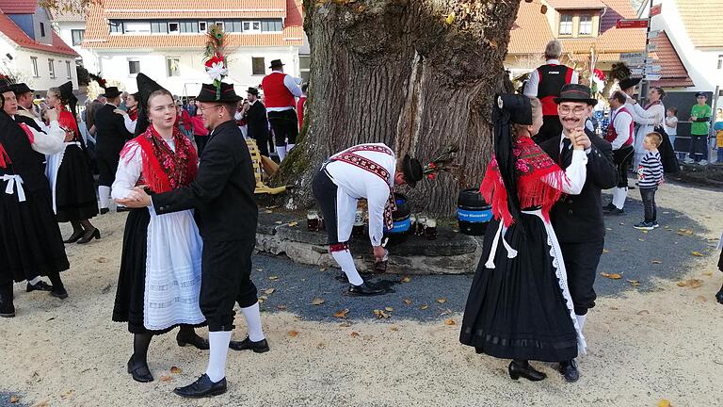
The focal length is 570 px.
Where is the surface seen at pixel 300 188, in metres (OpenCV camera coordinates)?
(-0.76, -0.18, 7.16)

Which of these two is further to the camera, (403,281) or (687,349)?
(403,281)

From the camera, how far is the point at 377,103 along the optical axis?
6727 millimetres

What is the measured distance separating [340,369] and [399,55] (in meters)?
3.85

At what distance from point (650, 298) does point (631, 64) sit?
995 cm

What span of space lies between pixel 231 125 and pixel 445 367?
7.10 ft

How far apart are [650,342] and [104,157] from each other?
7.65 metres

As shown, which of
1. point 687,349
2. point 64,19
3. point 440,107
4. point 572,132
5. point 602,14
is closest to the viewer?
point 572,132

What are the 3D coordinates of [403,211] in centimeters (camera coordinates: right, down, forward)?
(41, 8, 564)

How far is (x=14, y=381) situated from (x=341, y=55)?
462cm

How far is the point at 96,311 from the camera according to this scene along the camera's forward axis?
5105mm

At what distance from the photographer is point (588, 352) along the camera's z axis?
13.6ft

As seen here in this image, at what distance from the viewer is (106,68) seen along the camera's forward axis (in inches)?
1471

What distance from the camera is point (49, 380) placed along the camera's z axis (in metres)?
3.89

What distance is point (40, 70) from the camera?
33500mm

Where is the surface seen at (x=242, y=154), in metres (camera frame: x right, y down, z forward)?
(-0.72, -0.30, 3.46)

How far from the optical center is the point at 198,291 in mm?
3760

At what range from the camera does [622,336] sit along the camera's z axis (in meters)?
4.41

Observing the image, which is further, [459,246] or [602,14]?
[602,14]

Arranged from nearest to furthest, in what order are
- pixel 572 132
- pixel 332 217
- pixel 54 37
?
pixel 572 132
pixel 332 217
pixel 54 37

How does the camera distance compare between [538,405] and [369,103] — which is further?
[369,103]

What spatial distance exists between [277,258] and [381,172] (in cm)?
214

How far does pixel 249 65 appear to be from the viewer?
123 ft
